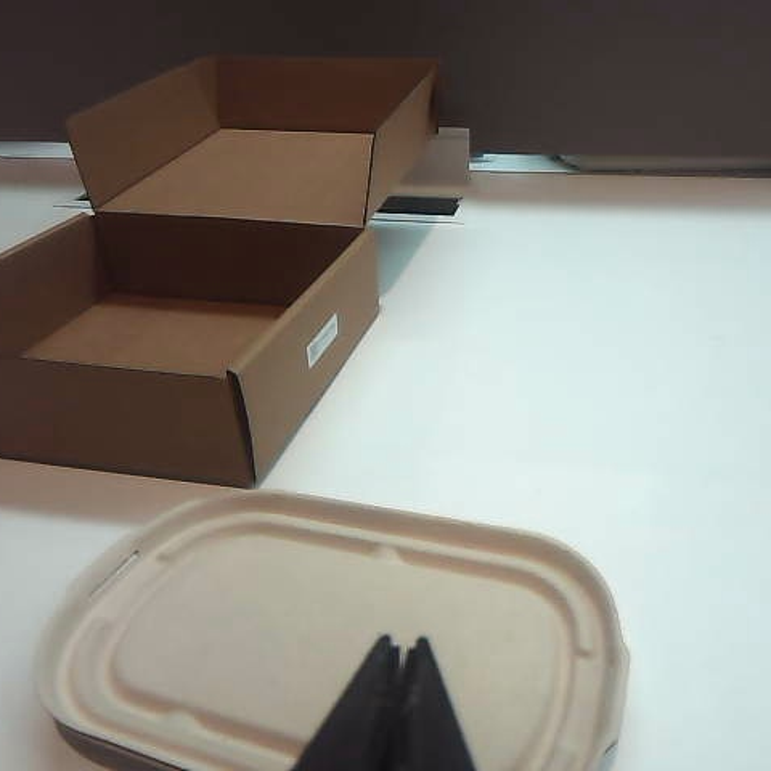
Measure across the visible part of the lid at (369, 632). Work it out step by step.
Real span: about 20.9 cm
Opposite edges: (47, 632), (619, 632)
Apparent span = 619 - 47 = 572 px
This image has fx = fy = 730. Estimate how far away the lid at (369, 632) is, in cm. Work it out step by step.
Depth = focal length * real span / apparent span = 730 * 20.9 / 572 = 26.7 cm
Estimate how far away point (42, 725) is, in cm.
24.6
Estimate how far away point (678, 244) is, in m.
0.588
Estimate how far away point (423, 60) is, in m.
0.588
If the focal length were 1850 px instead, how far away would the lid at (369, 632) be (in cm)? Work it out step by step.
Depth = focal length * real span / apparent span = 1850 * 20.9 / 572 = 67.6 cm
